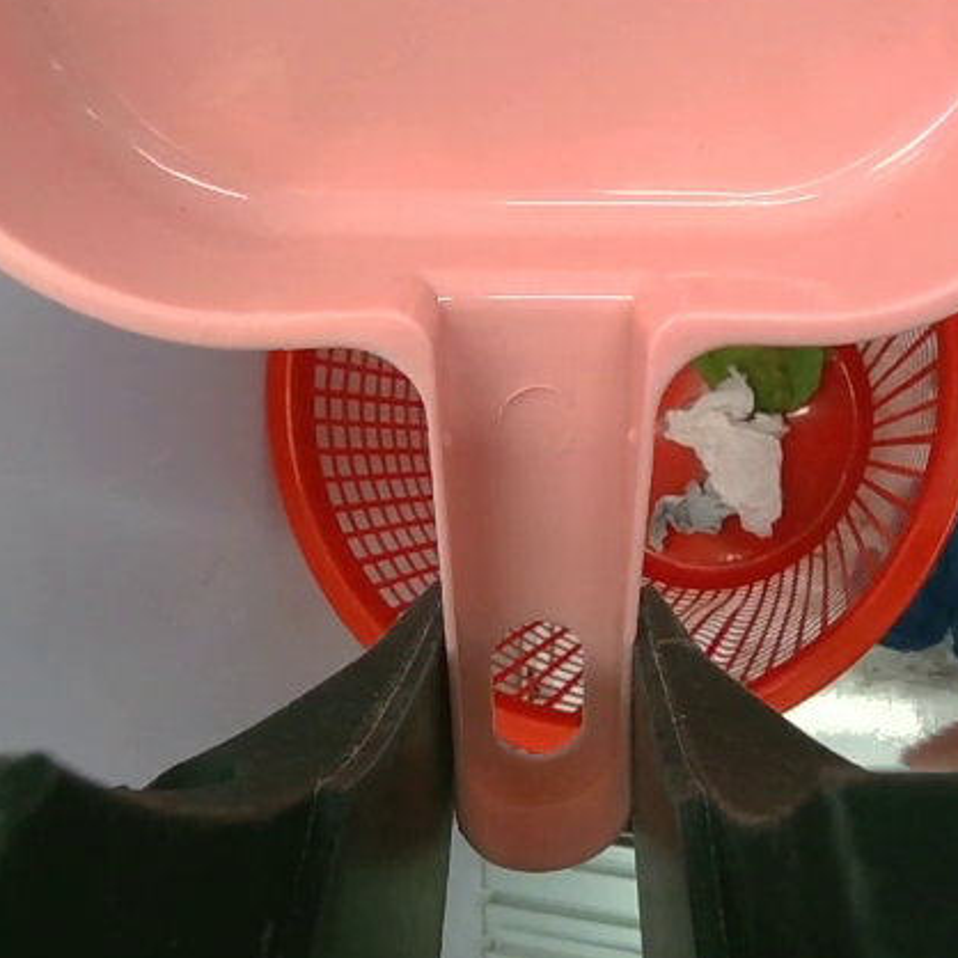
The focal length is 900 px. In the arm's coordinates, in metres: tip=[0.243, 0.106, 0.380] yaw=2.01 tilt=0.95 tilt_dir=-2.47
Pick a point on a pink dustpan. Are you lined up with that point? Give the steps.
Pink dustpan: at (537, 168)
Where the gripper would land, going straight down: (778, 549)
Gap right in the picture: about 0.008 m (measured parallel to the ground, though from here the point appears left of the landing spot)
Gap up in the picture: about 0.062 m
Picture right, in the arm's axes = (cos(yaw), sin(yaw)) = (cos(2.01), sin(2.01)) = (-0.425, 0.905)
Picture up, in the arm's axes = (-sin(yaw), cos(yaw)) = (-0.905, -0.425)
Move = gap right * picture right + gap up * picture up = 0.008 * (-0.425, 0.905) + 0.062 * (-0.905, -0.425) = (-0.060, -0.019) m
Goal = tip + move = (0.243, 0.106) + (-0.060, -0.019) = (0.183, 0.087) m
Length of the move = sqrt((-0.060)^2 + (-0.019)^2) = 0.063 m
Lined up (within 0.02 m)? 0.063 >= 0.02, so no
